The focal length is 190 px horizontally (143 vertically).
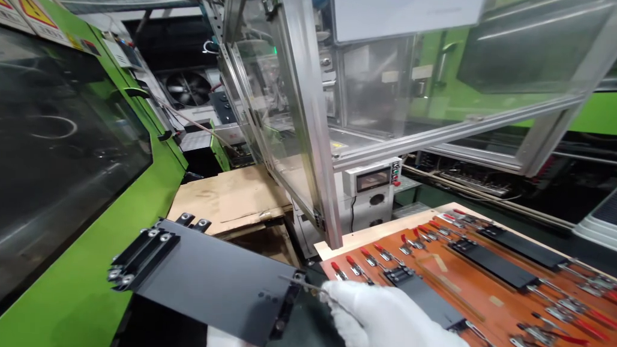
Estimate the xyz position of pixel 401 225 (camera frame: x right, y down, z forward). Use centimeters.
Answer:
(42.8, 31.9, 97.3)

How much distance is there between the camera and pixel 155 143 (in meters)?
0.94

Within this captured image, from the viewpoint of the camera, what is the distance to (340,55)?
1065mm

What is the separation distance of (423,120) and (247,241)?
2069 millimetres

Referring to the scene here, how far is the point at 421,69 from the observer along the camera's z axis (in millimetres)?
760

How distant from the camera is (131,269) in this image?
186mm

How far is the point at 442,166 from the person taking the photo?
2.12 m

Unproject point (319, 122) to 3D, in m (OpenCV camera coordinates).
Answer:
(0.014, -0.093, 0.257)

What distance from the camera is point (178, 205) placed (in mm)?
835

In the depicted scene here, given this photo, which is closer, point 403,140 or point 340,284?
point 340,284

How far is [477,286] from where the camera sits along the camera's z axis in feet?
2.40

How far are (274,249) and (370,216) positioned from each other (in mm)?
705

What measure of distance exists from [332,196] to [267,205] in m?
0.47

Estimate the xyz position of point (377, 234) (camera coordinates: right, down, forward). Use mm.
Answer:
(304, 361, 925)

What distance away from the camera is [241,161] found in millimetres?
3403

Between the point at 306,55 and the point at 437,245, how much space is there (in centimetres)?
99.7

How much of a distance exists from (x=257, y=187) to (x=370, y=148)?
2.234 feet

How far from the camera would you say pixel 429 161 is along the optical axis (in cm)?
220.3

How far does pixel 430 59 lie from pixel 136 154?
230.9cm
